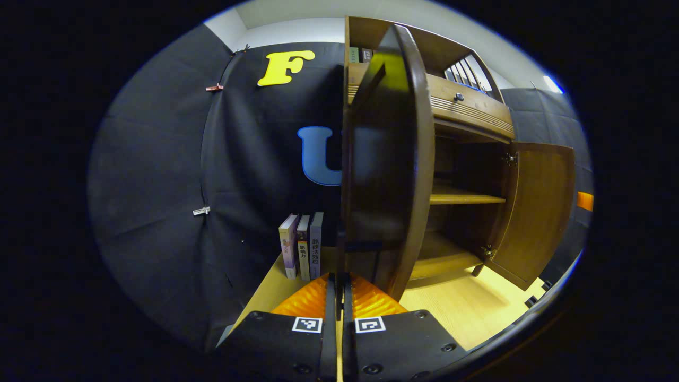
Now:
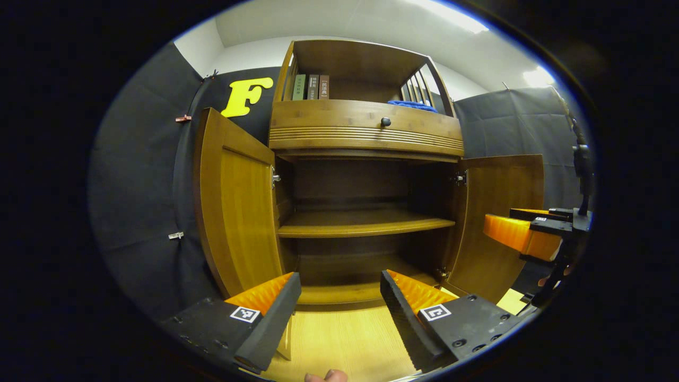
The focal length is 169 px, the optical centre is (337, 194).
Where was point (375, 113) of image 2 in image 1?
[445, 87]
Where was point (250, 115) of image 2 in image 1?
[292, 83]
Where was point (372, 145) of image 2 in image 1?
[449, 115]
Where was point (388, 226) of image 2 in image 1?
[455, 198]
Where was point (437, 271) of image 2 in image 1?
[481, 249]
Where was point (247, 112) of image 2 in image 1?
[289, 80]
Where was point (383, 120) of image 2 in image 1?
[457, 94]
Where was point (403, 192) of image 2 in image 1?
[450, 171]
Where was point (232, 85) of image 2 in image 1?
[269, 56]
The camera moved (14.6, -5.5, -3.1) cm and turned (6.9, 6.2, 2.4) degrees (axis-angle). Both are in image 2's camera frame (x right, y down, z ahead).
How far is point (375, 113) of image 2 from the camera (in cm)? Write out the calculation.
Same point in image 1: (445, 87)
Lens distortion: too large to triangulate
Depth by eye ≈ 39.8 cm
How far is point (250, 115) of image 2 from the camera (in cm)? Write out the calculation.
Same point in image 1: (292, 83)
Lens distortion: too large to triangulate
Depth by eye ≈ 73.0 cm
